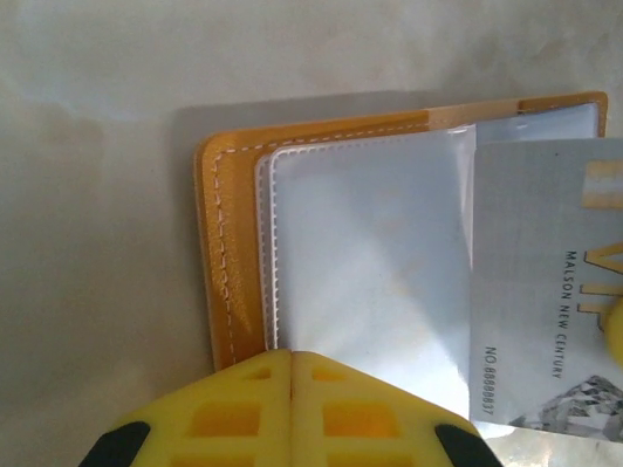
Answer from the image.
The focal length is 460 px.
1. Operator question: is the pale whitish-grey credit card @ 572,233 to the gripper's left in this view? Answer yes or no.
No
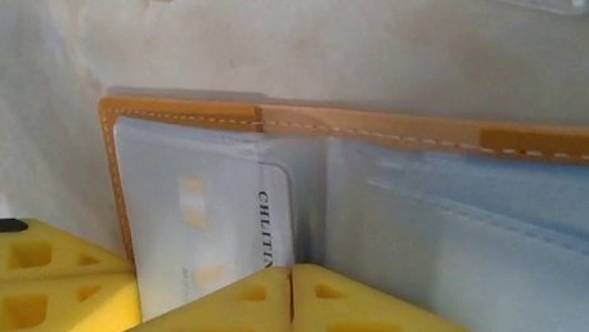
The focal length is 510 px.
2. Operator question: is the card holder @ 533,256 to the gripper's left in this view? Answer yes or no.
No
